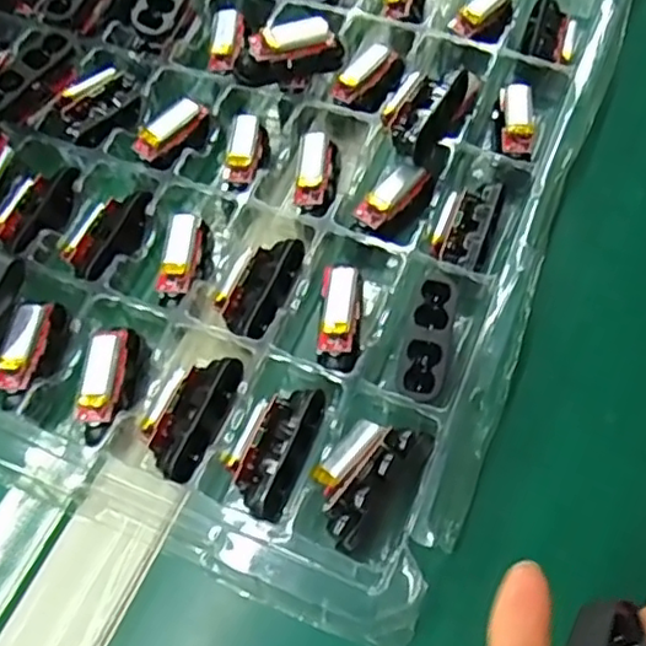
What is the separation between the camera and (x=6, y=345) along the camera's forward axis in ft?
1.09

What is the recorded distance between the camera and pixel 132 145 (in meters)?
0.40

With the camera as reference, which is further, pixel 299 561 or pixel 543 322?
pixel 543 322

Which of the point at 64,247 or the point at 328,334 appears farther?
the point at 64,247

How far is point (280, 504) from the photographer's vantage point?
304 mm

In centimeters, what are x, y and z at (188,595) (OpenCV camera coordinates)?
(-5.6, 11.3, 29.7)

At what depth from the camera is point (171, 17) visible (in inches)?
16.32

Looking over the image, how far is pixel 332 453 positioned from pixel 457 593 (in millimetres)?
80

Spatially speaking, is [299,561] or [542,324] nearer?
[299,561]

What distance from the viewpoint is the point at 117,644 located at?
11.54 inches

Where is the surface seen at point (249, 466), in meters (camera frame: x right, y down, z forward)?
(-0.032, 0.062, 0.311)

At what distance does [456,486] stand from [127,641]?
0.495 feet

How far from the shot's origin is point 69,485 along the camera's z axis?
0.951ft

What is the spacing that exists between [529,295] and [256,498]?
0.17 metres

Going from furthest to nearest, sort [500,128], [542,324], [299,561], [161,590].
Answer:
[500,128], [542,324], [161,590], [299,561]

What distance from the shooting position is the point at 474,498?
31.6cm

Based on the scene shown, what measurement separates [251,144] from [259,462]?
0.17 metres

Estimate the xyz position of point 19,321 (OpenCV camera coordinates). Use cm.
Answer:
(-14.1, -0.1, 33.8)

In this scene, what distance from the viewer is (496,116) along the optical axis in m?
0.40

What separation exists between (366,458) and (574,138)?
0.693 feet

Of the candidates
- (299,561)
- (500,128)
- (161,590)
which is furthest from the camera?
(500,128)

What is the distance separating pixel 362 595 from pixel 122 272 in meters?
0.20

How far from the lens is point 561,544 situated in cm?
32.3
